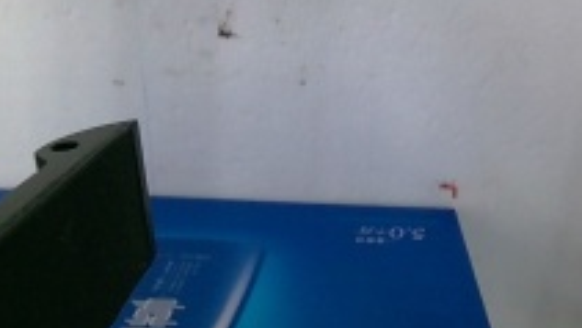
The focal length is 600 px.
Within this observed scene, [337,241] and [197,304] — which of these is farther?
[337,241]

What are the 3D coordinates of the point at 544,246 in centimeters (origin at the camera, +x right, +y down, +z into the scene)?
(13.7, 4.5, 30.9)

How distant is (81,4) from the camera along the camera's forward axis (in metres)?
0.29

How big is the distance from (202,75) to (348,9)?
77mm

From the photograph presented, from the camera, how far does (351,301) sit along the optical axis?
0.766 feet

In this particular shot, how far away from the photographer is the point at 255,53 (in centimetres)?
28.8

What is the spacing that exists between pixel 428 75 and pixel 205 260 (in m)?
0.13

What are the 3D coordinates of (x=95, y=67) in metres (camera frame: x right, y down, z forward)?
(-0.092, -0.046, 0.300)

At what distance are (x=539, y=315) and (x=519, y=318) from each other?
1.1 cm

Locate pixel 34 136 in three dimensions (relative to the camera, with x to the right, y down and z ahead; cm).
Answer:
(-12.4, -1.4, 31.6)

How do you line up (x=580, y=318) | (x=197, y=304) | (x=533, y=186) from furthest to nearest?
(x=580, y=318), (x=533, y=186), (x=197, y=304)

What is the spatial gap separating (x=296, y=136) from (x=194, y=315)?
0.352ft

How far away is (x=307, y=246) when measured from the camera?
0.893ft

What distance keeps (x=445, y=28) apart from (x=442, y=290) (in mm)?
121

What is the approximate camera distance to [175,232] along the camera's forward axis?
11.17 inches

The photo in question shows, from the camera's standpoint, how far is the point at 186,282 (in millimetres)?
248

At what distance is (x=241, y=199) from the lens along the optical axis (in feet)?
1.04

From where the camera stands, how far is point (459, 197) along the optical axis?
30.4cm

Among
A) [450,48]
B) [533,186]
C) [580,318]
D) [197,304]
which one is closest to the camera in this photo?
[197,304]

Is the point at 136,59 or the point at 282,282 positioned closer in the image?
the point at 282,282

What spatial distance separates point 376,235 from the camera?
0.28 metres

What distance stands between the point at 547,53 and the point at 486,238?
103mm
